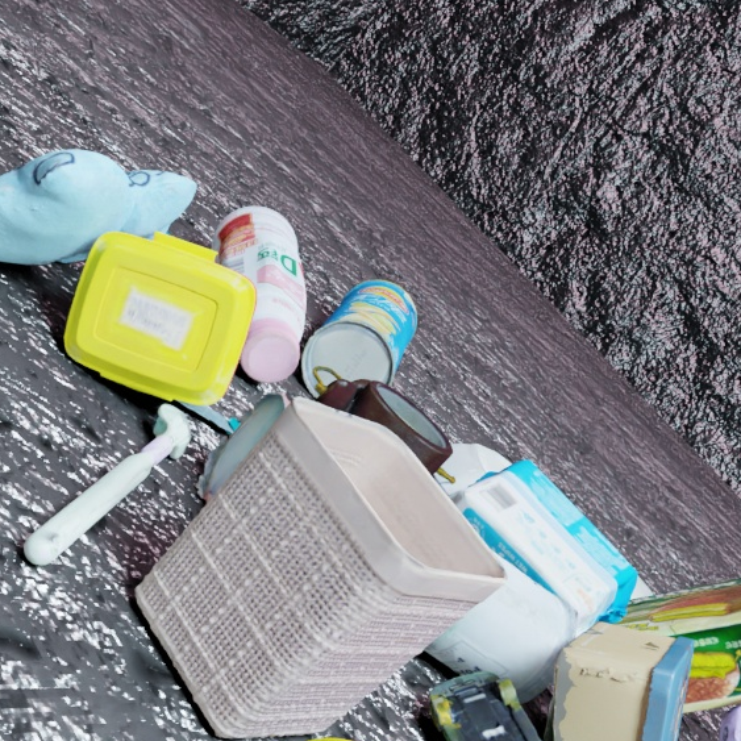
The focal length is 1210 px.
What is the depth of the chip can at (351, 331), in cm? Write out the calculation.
Opposite edges: (308, 337), (413, 337)
True size parallel to the image plane ~ 8.5 cm
Apparent size = 413 - 308 = 105 px
Distance = focal length * true size / apparent size = 1210 * 8.5 / 105 = 98.0 cm
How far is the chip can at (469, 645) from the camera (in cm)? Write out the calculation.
Opposite edges: (251, 408), (573, 636)
True size parallel to the image plane ~ 21.1 cm
Apparent size = sqrt((573 - 251)**2 + (636 - 408)**2) = 395 px
Distance = focal length * true size / apparent size = 1210 * 21.1 / 395 = 64.6 cm
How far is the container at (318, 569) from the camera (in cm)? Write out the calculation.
Opposite edges: (180, 676), (429, 470)
True size parallel to the image plane ~ 13.1 cm
Apparent size = sqrt((429 - 180)**2 + (676 - 470)**2) = 323 px
Distance = focal length * true size / apparent size = 1210 * 13.1 / 323 = 49.1 cm
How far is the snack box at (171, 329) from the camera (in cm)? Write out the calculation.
Opposite edges: (76, 284), (245, 342)
True size parallel to the image plane ~ 9.7 cm
Apparent size = sqrt((245 - 76)**2 + (342 - 284)**2) = 179 px
Distance = focal length * true size / apparent size = 1210 * 9.7 / 179 = 65.6 cm
